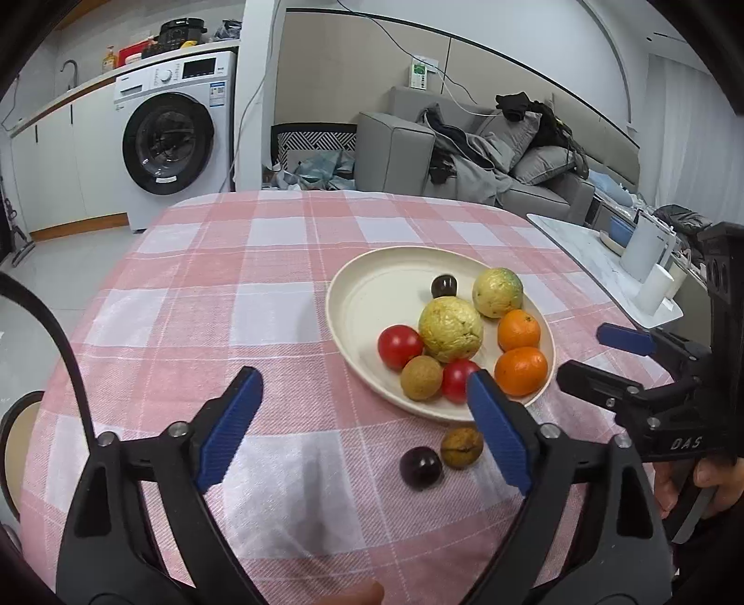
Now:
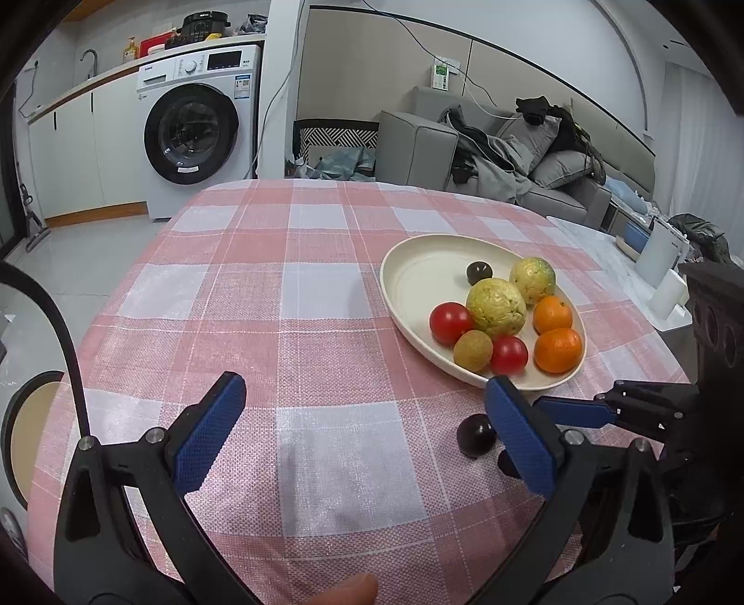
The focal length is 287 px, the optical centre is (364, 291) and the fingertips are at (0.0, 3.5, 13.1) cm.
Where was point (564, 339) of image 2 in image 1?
[526, 361]
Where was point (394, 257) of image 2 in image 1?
[345, 275]
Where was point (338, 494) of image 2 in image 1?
[278, 520]
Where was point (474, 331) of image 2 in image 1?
[422, 357]
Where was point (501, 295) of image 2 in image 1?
[452, 317]
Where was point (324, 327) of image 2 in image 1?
[271, 353]
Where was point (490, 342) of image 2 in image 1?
[439, 368]
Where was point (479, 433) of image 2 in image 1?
[422, 466]
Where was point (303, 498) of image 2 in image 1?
[245, 522]
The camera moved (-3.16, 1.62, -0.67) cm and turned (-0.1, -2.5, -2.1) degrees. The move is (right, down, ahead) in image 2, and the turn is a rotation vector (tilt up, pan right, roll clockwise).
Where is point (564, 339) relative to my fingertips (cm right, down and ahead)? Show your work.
Match in image 1: (526, 361)
Lens distortion: significant, but it mostly cancels in the depth
Without the rotation = (526, 361) rotated by (0.1, 2.5, 2.1) degrees = (540, 369)
Disparity in y = 369 - 339 = 30 px
Pixels from centre = 369 - 291 = 78 px
Depth = (focal length * move down - pixels from centre * move ahead) / disparity = (287 * 1.62 - 78 * (-0.67)) / 30 = (464.94 - (-52.26)) / 30 = 517.2 / 30 = 17.2 cm
Right of the camera ≈ 14.9 cm
Down from the camera ≈ 3.6 cm
Offset = (right, down, depth) - fingertips = (14.9, 3.6, 17.2) - (0.0, 3.5, 13.1) = (14.9, 0.1, 4.1) cm
Between the fingers? no
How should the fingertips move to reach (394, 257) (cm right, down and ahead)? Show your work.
Match in image 1: (345, 275)
Lens distortion: small
Without the rotation = (345, 275) rotated by (0.1, 2.5, 2.1) degrees = (358, 274)
Disparity in x = 358 - 394 = -36 px
Pixels from centre = 358 - 364 = -6 px
Depth = (focal length * move right - pixels from centre * move ahead) / disparity = (287 * (-3.16) - (-6) * (-0.67)) / (-36) = (-906.92 - 4.02) / (-36) = -910.94 / (-36) = 25.3 cm
Right of the camera = (x - centre x) * depth / focal length = (394 - 364) * 25.3 / 287 = 2.6 cm
Down from the camera = (y - centre y) * depth / focal length = (257 - 291) * 25.3 / 287 = -3.0 cm
Offset = (right, down, depth) - fingertips = (2.6, -3.0, 25.3) - (0.0, 3.5, 13.1) = (2.6, -6.5, 12.2) cm
Between the fingers? no
